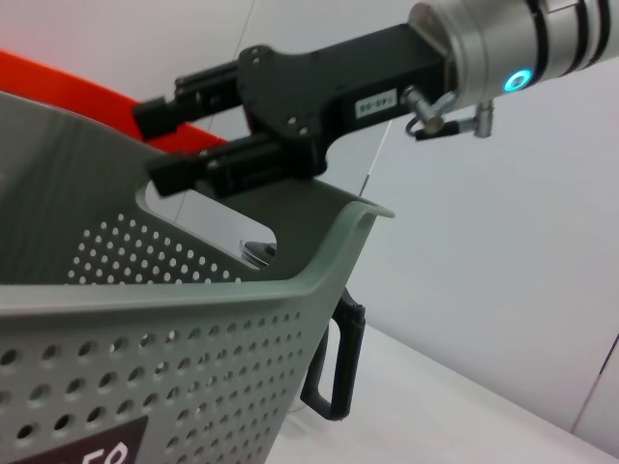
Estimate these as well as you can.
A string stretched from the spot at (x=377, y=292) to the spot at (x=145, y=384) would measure 73.2 centimetres.
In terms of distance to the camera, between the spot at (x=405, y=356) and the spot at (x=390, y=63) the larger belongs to the spot at (x=405, y=356).
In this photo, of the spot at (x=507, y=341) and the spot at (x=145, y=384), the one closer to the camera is the spot at (x=145, y=384).
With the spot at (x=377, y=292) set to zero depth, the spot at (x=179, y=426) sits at -68.6 centimetres.
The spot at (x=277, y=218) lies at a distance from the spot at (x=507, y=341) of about 57.2 centimetres.
